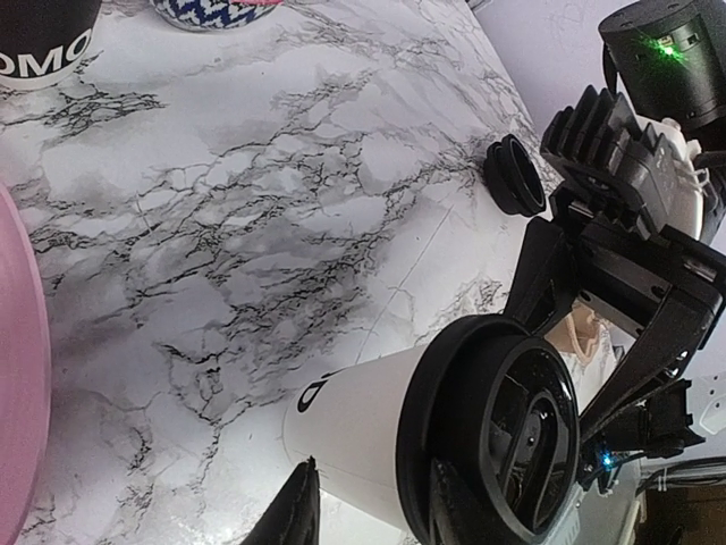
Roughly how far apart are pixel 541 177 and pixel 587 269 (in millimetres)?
368

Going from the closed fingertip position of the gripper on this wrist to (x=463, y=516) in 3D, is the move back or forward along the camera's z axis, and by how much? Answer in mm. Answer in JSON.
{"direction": "back", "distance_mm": 28}

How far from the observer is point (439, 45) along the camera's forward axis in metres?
0.42

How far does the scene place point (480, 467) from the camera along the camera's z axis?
0.09m

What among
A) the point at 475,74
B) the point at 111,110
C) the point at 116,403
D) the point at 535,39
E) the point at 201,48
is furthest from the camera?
the point at 535,39

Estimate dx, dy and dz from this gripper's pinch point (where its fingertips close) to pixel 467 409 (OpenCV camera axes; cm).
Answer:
(2.6, -1.8, 0.6)

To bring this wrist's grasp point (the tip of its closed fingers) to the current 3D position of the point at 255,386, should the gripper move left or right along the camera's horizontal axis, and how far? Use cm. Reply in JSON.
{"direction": "left", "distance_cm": 5.8}

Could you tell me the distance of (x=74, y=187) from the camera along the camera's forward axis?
0.466 feet

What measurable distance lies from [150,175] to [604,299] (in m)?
0.24

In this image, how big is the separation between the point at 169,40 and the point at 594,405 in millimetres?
305

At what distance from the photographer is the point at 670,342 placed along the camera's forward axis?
0.376ft

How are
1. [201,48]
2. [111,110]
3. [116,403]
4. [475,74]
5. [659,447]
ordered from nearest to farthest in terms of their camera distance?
[116,403] → [111,110] → [201,48] → [659,447] → [475,74]

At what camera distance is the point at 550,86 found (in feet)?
1.88

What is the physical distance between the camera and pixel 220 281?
18.2 centimetres

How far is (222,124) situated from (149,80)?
0.06m

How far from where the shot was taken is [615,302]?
17.2cm

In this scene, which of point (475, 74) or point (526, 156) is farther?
point (475, 74)

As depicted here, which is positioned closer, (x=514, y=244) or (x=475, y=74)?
(x=514, y=244)

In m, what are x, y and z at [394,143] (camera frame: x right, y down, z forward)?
(0.019, -0.111, 0.298)

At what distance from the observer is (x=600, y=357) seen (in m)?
0.48

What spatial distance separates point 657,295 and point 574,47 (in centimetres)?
61.6

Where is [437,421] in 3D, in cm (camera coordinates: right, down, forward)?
(1.9, 4.0, 10.2)

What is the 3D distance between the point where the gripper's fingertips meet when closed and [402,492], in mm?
10

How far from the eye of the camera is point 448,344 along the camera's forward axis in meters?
0.11

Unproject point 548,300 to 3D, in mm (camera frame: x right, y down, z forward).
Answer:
(92, 10, 182)

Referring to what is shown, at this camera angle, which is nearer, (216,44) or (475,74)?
(216,44)

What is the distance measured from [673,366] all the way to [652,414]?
34.5cm
